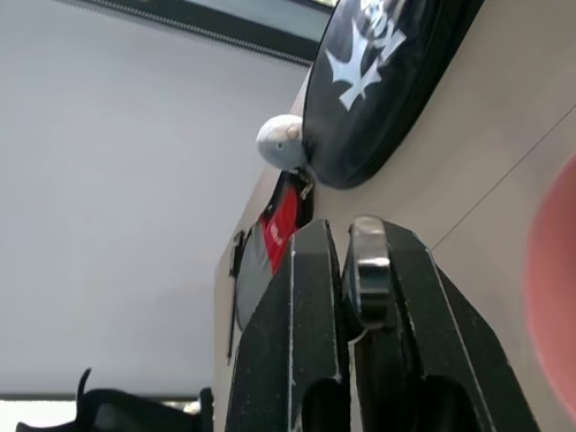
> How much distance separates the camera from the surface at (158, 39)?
83.9 centimetres
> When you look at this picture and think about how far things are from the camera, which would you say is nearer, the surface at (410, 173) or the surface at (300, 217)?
The surface at (410, 173)
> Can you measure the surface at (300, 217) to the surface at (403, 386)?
46.3 centimetres
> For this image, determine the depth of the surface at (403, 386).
6.1 centimetres
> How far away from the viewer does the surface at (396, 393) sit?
6.2 centimetres
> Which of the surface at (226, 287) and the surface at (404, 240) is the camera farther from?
The surface at (226, 287)
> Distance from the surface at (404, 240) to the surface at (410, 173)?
29.3 centimetres
